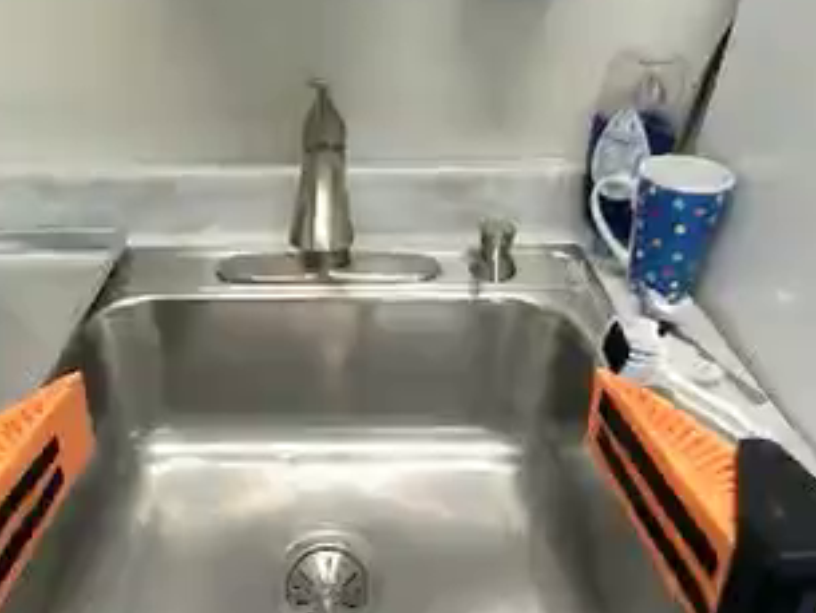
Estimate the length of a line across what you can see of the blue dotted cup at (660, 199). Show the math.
Actual span: about 12.7 cm
Edges: (629, 275), (678, 157)
Apparent span = sqrt((678 - 629)^2 + (275 - 157)^2) = 128 px
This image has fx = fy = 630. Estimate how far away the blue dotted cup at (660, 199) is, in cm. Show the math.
Distance = focal length * actual span / apparent span = 630 * 12.7 / 128 = 62.5 cm
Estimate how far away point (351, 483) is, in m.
0.694
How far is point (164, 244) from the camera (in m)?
0.759
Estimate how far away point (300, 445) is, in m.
0.719
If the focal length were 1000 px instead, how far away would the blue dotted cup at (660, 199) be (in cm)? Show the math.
Distance = focal length * actual span / apparent span = 1000 * 12.7 / 128 = 99.2 cm
